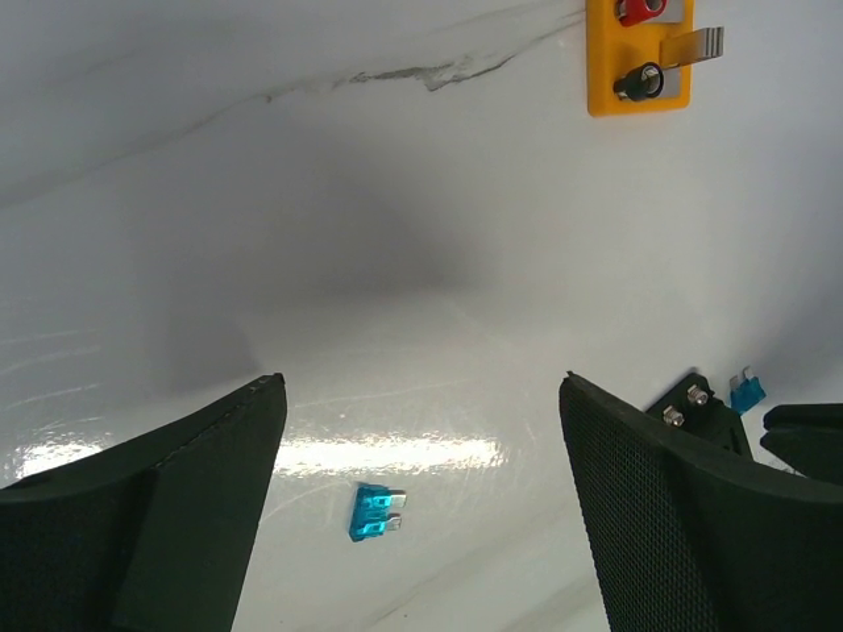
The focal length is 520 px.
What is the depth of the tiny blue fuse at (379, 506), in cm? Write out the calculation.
Real size ≈ 1.8 cm
Endpoints: (373, 536), (383, 487)
Size in the image = √((383 − 373)² + (536 − 487)²) = 50 px
Distance = focal length × real size ÷ size in the image = 520 × 1.8 ÷ 50 = 18.7 cm
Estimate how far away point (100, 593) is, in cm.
6.9
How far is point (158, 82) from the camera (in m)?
0.132
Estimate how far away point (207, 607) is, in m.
0.100
